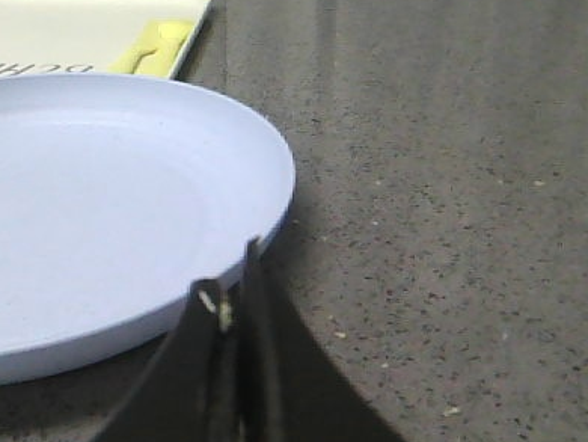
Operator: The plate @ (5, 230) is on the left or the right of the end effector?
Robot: left
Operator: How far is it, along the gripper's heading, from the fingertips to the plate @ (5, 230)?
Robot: ~18.3 cm
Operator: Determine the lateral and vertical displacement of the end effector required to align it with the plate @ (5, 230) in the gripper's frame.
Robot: left 9.7 cm, down 8.1 cm
